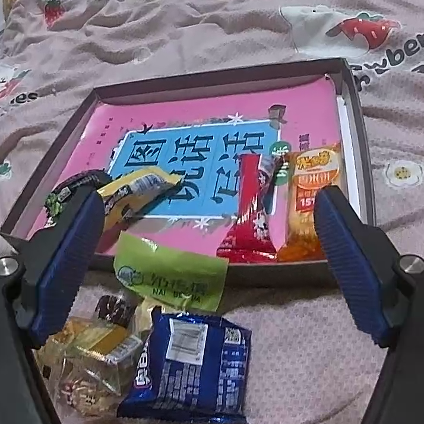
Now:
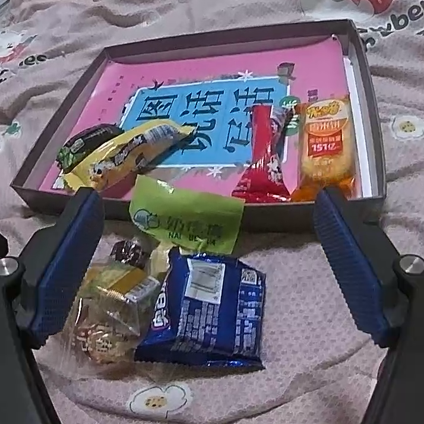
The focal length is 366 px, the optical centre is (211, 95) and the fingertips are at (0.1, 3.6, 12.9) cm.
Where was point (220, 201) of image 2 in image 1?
[203, 260]
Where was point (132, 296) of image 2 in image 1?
[113, 358]
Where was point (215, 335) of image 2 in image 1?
[196, 395]
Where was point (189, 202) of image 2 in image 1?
[172, 262]
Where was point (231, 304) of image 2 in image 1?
[213, 364]
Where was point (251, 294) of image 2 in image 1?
[235, 354]
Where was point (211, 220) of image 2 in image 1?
[195, 279]
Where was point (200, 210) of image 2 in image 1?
[183, 270]
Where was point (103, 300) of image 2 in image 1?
[84, 360]
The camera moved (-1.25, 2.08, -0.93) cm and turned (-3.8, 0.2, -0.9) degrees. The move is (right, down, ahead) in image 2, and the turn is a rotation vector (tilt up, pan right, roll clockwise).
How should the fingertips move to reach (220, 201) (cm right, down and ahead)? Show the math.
Same point in image 1: (203, 260)
Lens distortion: too large to triangulate
Estimated depth ≈ 22.1 cm
Right of the camera = (x - centre x) · depth / focal length = (220 - 211) · 22.1 / 366 = 0.5 cm
Down from the camera = (y - centre y) · depth / focal length = (201 - 95) · 22.1 / 366 = 6.4 cm
Offset = (right, down, depth) - fingertips = (0.5, 6.4, 22.1) - (0.1, 3.6, 12.9) = (0.4, 2.8, 9.2) cm
If I closed now, would that point be between the fingertips? no
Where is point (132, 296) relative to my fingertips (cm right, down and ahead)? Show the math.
Same point in image 1: (113, 358)
Lens distortion: too large to triangulate
Estimated depth ≈ 16.8 cm
Right of the camera ≈ -4.1 cm
Down from the camera ≈ 10.5 cm
Offset = (right, down, depth) - fingertips = (-4.1, 10.5, 16.8) - (0.1, 3.6, 12.9) = (-4.2, 6.9, 3.9) cm
If I closed now, would that point be between the fingertips? no
